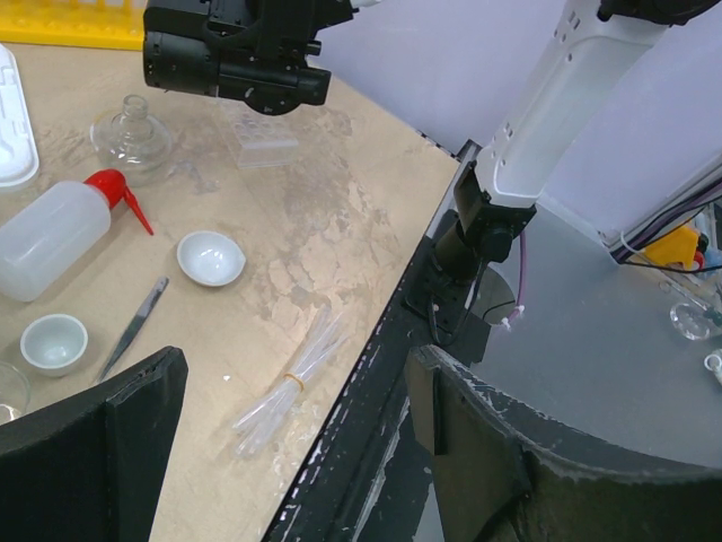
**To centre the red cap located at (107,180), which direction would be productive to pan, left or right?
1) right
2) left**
2) left

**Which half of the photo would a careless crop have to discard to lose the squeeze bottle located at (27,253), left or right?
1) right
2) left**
2) left

